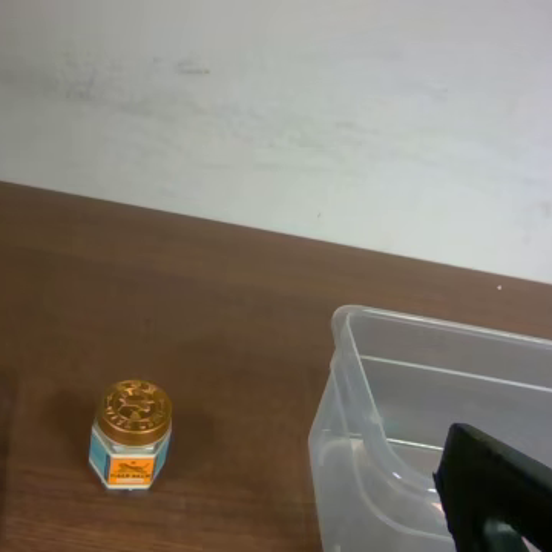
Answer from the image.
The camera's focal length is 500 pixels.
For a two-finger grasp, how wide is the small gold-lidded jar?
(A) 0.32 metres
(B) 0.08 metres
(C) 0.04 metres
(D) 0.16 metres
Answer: C
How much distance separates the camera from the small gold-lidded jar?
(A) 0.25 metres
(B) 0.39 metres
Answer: A
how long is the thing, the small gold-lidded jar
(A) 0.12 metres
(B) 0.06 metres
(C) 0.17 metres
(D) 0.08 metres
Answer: B
